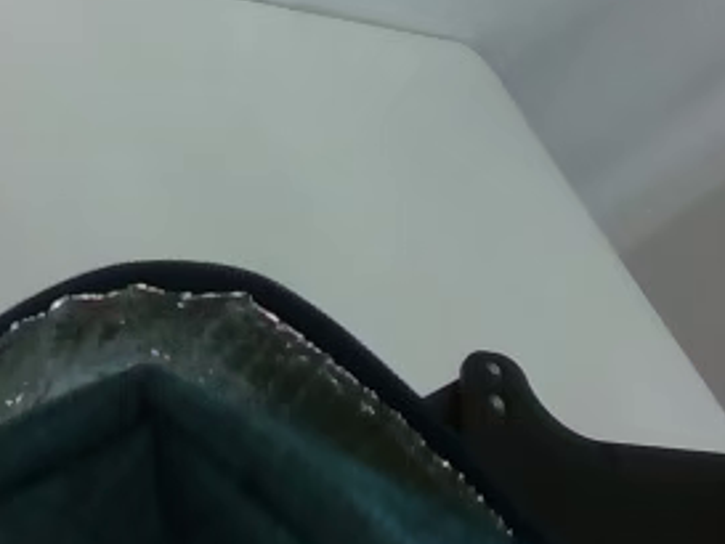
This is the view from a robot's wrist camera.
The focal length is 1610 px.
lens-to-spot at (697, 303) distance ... 1768 millimetres.
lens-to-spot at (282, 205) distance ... 661 millimetres.
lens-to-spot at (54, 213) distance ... 530 millimetres.
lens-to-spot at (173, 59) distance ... 663 millimetres.
